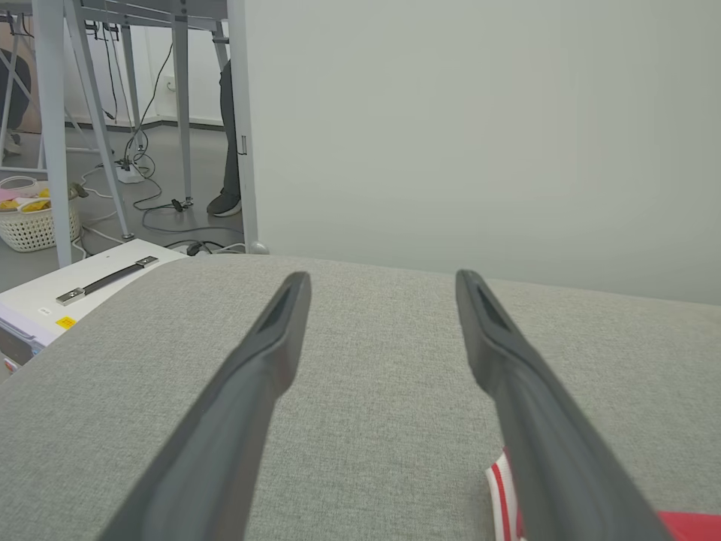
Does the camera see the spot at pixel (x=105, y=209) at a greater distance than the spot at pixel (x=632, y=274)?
yes
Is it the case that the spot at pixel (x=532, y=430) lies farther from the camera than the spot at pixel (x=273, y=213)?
no
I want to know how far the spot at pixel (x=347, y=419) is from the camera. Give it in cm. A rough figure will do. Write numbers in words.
twenty-five centimetres
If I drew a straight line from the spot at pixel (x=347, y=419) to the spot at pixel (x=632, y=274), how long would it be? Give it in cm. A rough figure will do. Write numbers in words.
sixty centimetres
